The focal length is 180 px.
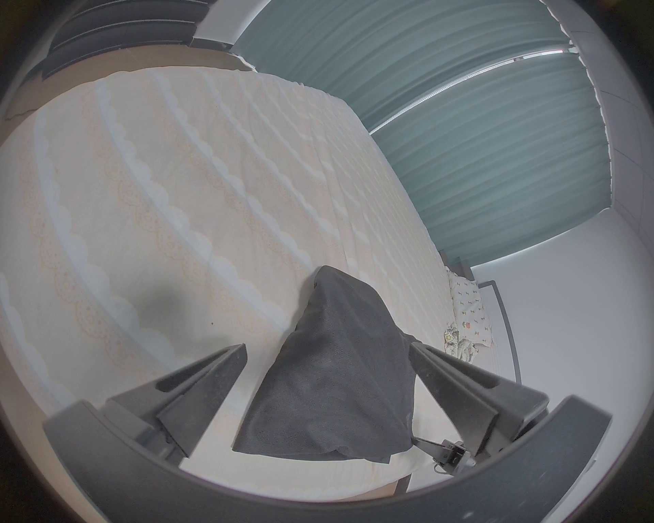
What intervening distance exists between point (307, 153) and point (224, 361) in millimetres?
323

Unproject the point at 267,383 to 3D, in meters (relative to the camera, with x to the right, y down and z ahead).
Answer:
(-0.046, 0.095, 0.117)

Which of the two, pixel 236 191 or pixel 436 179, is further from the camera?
pixel 436 179

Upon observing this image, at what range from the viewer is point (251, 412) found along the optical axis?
0.336ft

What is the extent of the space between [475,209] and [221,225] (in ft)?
6.406

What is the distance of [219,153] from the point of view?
155mm

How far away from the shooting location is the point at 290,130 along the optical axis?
0.897 feet

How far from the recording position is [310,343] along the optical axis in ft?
0.481

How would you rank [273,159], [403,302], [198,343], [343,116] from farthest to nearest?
[343,116] → [403,302] → [273,159] → [198,343]

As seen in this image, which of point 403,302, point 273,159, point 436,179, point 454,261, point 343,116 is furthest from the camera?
point 454,261

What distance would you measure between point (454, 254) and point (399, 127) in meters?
1.458

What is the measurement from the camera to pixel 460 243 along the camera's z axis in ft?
5.322

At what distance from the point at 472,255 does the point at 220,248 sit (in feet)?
7.685

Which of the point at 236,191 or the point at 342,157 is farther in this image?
the point at 342,157

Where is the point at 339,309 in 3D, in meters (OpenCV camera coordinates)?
(0.014, 0.050, 0.181)

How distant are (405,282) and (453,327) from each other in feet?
2.113

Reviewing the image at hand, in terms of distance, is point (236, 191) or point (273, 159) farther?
point (273, 159)

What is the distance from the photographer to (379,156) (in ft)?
2.918

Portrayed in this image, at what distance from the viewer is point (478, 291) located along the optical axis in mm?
1388

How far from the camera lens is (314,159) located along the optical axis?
296 millimetres

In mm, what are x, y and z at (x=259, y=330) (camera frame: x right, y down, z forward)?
(-56, 58, 137)

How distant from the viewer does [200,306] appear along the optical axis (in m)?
0.110

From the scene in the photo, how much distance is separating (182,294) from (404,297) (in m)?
0.437
